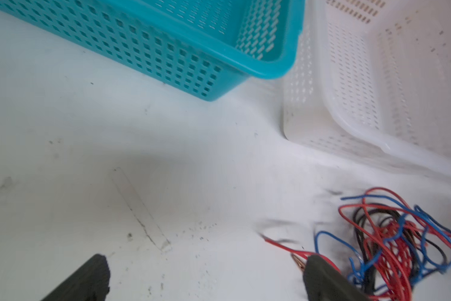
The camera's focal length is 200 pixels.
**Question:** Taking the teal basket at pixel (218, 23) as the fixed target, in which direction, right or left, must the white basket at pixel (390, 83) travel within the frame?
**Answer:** Left

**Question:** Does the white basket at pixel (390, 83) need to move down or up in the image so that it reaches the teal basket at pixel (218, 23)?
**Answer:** Up

